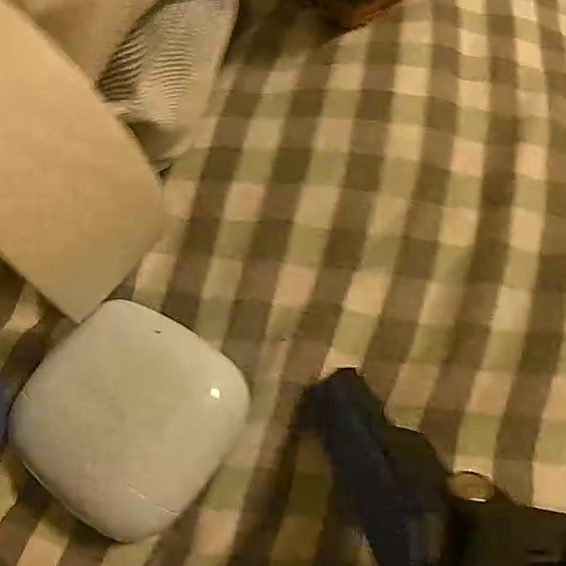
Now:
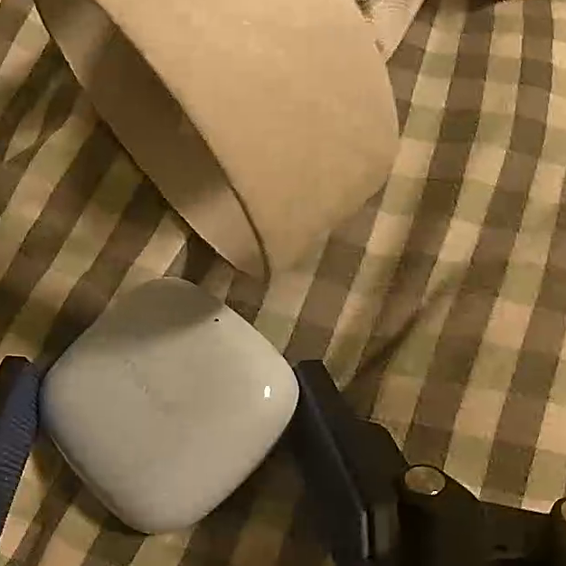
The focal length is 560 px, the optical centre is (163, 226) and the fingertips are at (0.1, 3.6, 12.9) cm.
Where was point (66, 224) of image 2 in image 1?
out of view
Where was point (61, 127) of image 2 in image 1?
out of view
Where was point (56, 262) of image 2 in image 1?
out of view
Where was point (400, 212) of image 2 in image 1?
[230, 259]
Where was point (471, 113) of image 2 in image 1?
[304, 152]
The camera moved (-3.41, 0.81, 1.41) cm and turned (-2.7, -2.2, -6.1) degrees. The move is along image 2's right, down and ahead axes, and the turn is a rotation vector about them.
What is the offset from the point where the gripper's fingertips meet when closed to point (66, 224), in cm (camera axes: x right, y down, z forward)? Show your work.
Same point in image 1: out of view, so can't triangulate
Estimated depth ≈ 13.9 cm
Right of the camera = (x - centre x) × depth / focal length = (66 - 163) × 13.9 / 560 = -2.4 cm
Down from the camera = (y - centre y) × depth / focal length = (224 - 226) × 13.9 / 560 = 0.0 cm
From the fingertips = (right, down, depth) - fingertips = (-2.4, 0.0, 13.9) - (0.1, 3.6, 12.9) = (-2.5, -3.6, 1.0) cm
Between the fingers? no
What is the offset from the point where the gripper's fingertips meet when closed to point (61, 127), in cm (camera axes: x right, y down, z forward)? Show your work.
Same point in image 1: out of view, so can't triangulate
Estimated depth ≈ 14.7 cm
Right of the camera = (x - centre x) × depth / focal length = (61 - 163) × 14.7 / 560 = -2.7 cm
Down from the camera = (y - centre y) × depth / focal length = (127 - 226) × 14.7 / 560 = -2.6 cm
From the fingertips = (right, down, depth) - fingertips = (-2.7, -2.6, 14.7) - (0.1, 3.6, 12.9) = (-2.8, -6.2, 1.8) cm
Between the fingers? no
